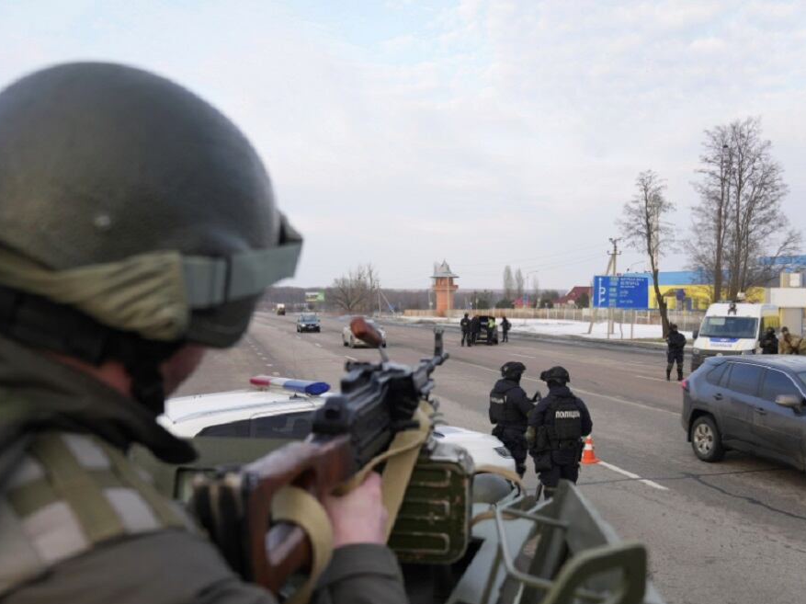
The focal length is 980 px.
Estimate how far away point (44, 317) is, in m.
1.13
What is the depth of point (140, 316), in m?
1.12
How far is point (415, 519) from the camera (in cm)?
166.5
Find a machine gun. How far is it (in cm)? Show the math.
Location: (312, 463)
Edges: (221, 552), (441, 331)
Span in the image = √((441 − 221)² + (552 − 331)²) = 312 px
Physical span ≈ 40.0 cm
Distance from the camera = focal length × physical span ÷ span in the image = 980 × 40.0 ÷ 312 = 125.6 cm
